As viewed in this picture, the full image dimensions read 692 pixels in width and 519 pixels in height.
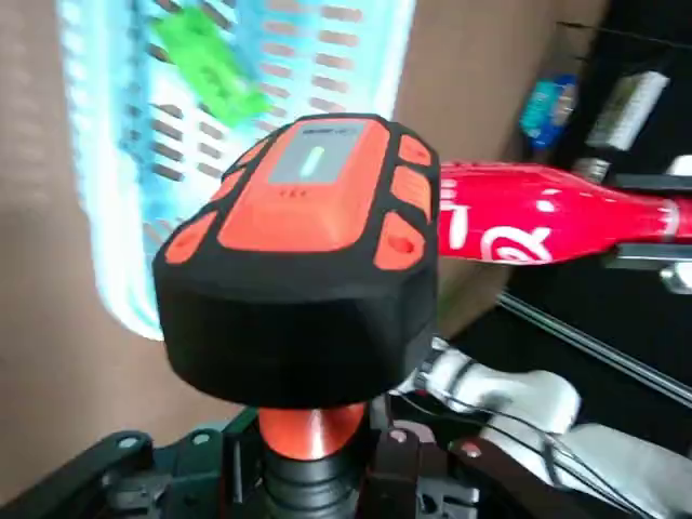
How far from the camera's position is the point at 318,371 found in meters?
0.075

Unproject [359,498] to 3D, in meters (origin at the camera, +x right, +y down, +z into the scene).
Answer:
(0.002, 0.050, 0.089)

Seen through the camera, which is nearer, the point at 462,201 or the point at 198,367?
the point at 198,367

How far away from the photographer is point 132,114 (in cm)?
38.4

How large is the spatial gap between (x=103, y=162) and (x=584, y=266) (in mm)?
1323

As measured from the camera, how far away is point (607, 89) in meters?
1.003

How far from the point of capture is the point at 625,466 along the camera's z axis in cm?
65.8

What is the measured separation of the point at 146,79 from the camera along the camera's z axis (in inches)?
14.95

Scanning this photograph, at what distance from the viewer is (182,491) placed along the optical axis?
0.089 m

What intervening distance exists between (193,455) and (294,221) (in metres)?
0.064

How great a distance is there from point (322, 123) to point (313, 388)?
0.084m

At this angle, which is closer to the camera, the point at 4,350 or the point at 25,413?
the point at 4,350

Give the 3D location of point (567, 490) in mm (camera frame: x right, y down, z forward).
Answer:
(349, 358, 662)

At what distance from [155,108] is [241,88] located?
0.084m

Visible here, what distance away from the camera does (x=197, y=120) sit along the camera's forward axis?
43.0cm

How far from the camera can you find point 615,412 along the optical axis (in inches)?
46.05

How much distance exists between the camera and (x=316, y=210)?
0.086 meters

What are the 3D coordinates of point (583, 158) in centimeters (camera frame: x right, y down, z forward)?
(60.0, -27.3, 106.2)

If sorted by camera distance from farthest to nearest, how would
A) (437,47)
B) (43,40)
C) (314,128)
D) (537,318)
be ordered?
(537,318) → (437,47) → (43,40) → (314,128)

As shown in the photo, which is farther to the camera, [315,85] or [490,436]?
[490,436]

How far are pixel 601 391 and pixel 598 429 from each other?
1.892 ft

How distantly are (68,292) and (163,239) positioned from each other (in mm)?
119

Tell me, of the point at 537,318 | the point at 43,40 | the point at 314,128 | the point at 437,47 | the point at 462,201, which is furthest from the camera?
the point at 537,318
